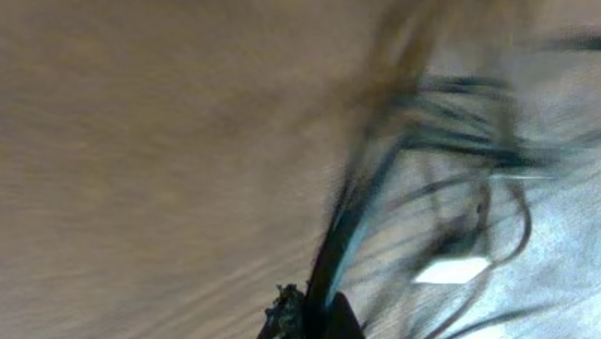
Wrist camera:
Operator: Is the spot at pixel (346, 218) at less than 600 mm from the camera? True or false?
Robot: True
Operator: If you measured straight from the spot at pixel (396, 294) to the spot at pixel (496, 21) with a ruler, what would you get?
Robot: 152 mm
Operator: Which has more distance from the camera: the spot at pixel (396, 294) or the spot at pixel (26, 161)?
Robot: The spot at pixel (396, 294)
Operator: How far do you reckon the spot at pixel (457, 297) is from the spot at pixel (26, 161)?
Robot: 213 mm
